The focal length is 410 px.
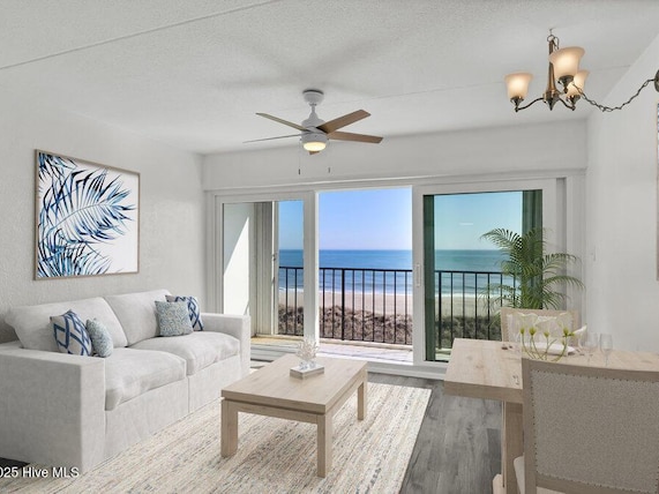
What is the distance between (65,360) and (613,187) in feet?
12.5

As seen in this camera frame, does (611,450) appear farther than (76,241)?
No

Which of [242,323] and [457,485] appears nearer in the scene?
[457,485]

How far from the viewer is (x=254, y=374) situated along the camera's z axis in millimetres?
2931

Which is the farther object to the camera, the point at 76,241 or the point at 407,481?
the point at 76,241

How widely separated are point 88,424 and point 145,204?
2.46 metres

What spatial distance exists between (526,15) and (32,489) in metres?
3.60

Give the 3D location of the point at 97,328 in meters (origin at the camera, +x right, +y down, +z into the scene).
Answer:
(-1.71, 0.60, 3.07)

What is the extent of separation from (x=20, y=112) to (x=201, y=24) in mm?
2024

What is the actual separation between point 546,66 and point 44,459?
392 centimetres

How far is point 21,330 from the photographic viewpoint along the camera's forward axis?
2865mm

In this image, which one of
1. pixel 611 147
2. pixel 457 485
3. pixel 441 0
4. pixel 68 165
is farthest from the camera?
pixel 68 165

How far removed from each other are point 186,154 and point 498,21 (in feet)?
12.7

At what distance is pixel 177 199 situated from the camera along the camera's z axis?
4.80 meters

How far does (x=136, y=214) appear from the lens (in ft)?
13.8

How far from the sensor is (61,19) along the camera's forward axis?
2.10m

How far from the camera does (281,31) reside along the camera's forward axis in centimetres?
219

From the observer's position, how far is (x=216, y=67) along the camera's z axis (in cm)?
266

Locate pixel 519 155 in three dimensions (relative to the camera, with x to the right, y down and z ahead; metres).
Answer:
(1.84, -0.88, 3.86)

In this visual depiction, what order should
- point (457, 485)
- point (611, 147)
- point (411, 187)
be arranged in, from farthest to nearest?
1. point (411, 187)
2. point (611, 147)
3. point (457, 485)

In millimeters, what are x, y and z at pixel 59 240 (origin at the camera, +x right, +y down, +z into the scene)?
(-2254, -52, 3488)

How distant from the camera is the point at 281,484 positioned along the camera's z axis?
230cm

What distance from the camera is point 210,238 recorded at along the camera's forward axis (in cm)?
527
